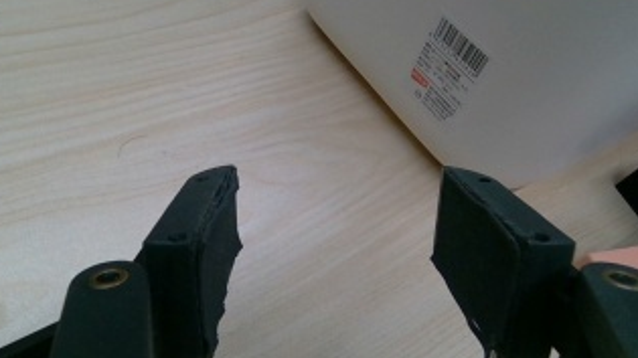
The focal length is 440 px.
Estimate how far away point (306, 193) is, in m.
0.18
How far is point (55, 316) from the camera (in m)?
0.14
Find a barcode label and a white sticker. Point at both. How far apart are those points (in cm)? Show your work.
Barcode label: pixel (448, 35), depth ≈ 16.0 cm
White sticker: pixel (452, 61), depth ≈ 16.3 cm
Difference across the image ≈ 0.9 cm
Depth difference = 16.3 - 16.0 = 0.3 cm
Distance = sqrt(difference across the image^2 + depth difference^2) = sqrt(0.9^2 + 0.3^2) = 0.9 cm
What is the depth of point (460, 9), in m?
0.15
